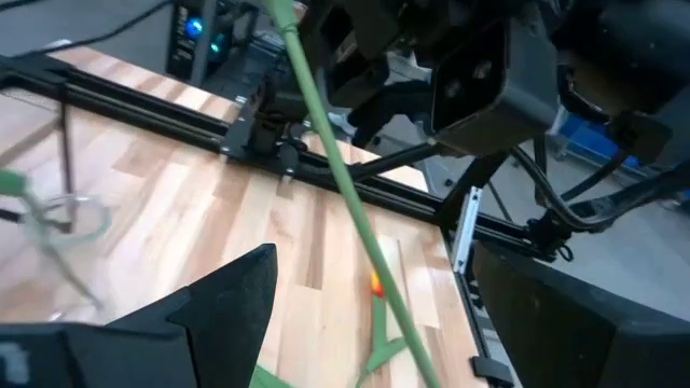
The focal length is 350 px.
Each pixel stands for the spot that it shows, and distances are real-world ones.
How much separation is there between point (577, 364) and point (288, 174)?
0.545 m

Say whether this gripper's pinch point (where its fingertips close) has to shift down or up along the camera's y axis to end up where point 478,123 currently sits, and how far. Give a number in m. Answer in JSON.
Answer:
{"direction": "up", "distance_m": 0.049}

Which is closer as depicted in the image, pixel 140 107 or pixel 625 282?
pixel 140 107

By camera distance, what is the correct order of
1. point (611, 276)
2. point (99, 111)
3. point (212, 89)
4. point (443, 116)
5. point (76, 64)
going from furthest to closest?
point (611, 276) > point (212, 89) > point (76, 64) > point (99, 111) > point (443, 116)

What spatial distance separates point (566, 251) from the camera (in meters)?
0.747

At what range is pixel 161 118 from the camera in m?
0.570

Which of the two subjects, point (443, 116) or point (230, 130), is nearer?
point (443, 116)

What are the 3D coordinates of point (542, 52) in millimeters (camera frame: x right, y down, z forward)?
(80, -59, 142)

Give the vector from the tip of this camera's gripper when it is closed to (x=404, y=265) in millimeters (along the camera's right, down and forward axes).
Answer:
(82, 90, 446)

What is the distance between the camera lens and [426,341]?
0.459 metres

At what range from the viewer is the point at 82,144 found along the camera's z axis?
0.476 metres

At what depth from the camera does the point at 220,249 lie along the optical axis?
439mm

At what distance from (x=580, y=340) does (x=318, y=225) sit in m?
0.490

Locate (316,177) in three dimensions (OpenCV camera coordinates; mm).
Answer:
(-54, -35, 611)

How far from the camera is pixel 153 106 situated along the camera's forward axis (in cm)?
57.8

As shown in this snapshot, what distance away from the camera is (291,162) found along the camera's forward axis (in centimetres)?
59.0

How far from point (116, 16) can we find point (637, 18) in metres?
3.299

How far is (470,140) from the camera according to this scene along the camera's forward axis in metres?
0.155

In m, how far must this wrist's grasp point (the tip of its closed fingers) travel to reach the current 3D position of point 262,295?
0.037

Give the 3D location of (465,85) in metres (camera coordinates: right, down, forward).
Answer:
(0.052, -0.049, 0.152)

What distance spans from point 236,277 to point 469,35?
0.467 ft

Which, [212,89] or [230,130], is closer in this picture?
[230,130]

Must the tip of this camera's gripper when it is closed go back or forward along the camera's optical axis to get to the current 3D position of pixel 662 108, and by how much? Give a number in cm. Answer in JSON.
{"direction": "forward", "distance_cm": 4.2}

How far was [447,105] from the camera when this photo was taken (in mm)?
158

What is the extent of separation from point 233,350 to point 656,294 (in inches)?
152.25

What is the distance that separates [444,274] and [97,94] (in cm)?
63.4

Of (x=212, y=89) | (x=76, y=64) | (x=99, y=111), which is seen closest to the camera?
(x=99, y=111)
